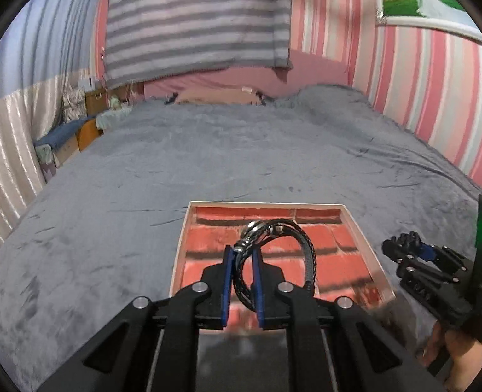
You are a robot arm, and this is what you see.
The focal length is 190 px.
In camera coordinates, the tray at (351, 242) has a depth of 0.34 metres.
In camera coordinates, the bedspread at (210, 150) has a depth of 0.64 metres.
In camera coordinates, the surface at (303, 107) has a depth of 1.31 metres.
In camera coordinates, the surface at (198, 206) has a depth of 0.37 metres.
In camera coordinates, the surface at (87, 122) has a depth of 1.26 metres.
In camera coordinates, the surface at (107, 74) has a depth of 1.26 metres.
